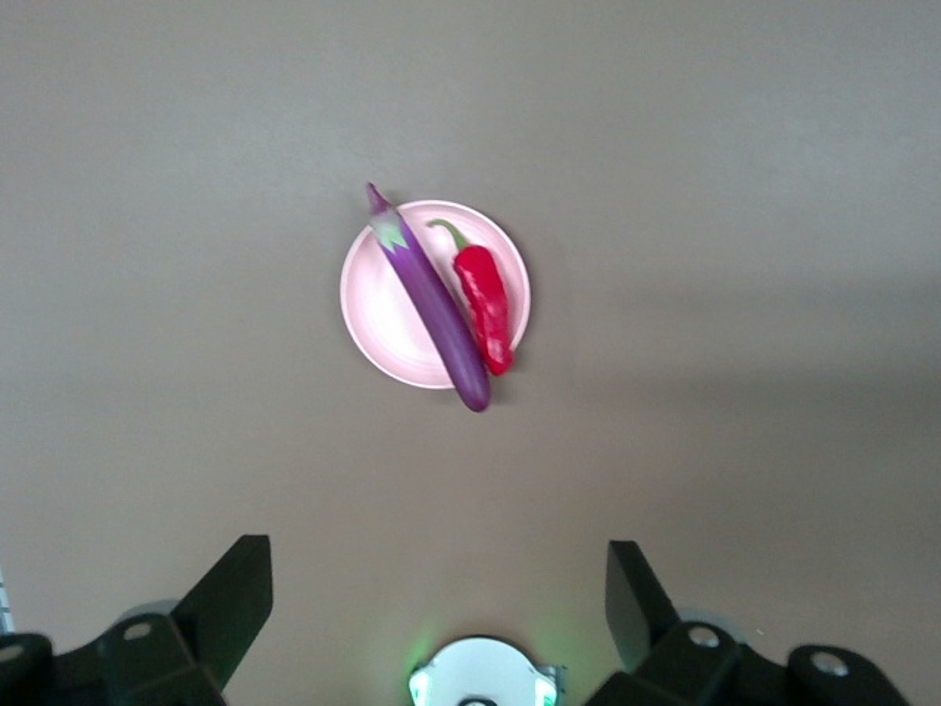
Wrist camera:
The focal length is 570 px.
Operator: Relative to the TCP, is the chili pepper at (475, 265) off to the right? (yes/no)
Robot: yes
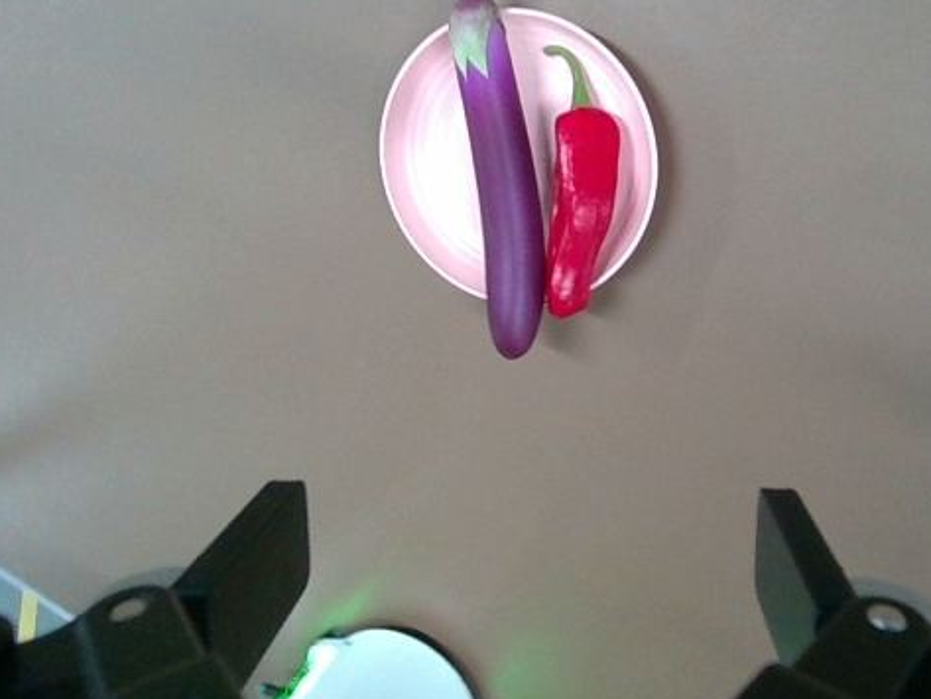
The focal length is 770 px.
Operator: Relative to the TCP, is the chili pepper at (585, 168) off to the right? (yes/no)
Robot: yes
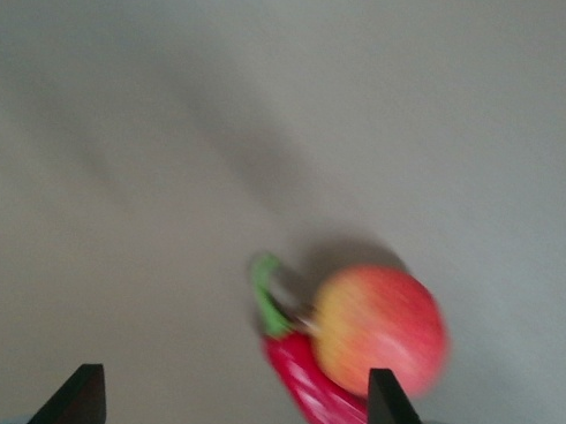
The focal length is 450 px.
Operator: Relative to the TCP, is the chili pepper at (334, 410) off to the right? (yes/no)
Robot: yes
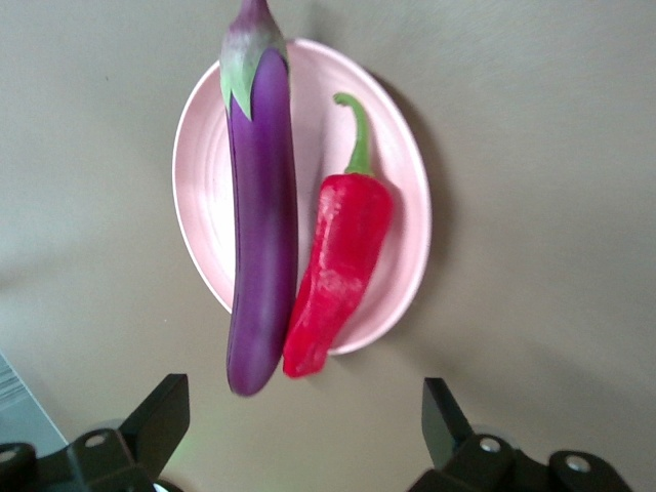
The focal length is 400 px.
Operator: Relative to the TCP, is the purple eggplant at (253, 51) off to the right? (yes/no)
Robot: no
